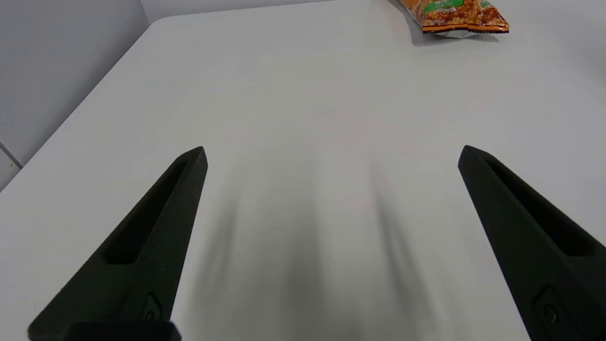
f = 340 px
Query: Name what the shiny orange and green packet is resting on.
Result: A white tabletop.
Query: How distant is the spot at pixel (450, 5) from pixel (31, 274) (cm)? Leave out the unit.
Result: 45.8
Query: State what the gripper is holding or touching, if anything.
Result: Nothing; it is empty.
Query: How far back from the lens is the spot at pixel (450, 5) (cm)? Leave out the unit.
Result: 38.1
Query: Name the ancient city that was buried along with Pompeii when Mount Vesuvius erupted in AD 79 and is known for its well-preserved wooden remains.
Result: The city was Herculaneum.
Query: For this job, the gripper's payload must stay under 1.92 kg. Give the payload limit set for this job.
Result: 1.92 kg
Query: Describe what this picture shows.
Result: Two dark gripper fingers are open over a mostly bare white surface, with a shiny orange and green packet partly visible at the top edge.
